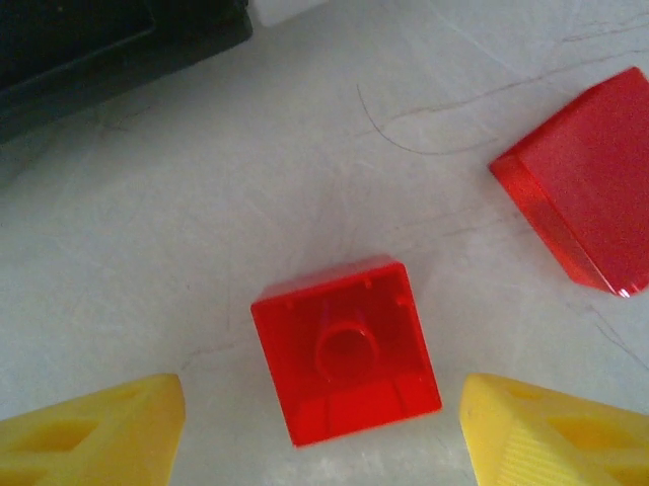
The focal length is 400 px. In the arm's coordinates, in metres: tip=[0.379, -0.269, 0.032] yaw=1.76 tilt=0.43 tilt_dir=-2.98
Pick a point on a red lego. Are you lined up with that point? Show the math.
Red lego: pixel (339, 329)
Going straight down, the gripper lands at: (322, 394)
Gap right in the image ≈ 0.002 m
Gap up in the image ≈ 0.018 m
Image right, in the arm's axes = (cos(yaw), sin(yaw)) = (cos(1.76), sin(1.76)) = (-0.188, 0.982)
Image up, in the arm's axes = (-sin(yaw), cos(yaw)) = (-0.982, -0.188)
Move = gap right × image right + gap up × image up = 0.002 × (-0.188, 0.982) + 0.018 × (-0.982, -0.188) = (-0.018, -0.001) m
Target = tip + move = (0.379, -0.269) + (-0.018, -0.001) = (0.361, -0.270) m
Length of the move = √((-0.018)² + (-0.001)²) = 0.018 m
Lined up (within 0.02 m)? 0.018 < 0.02, so yes
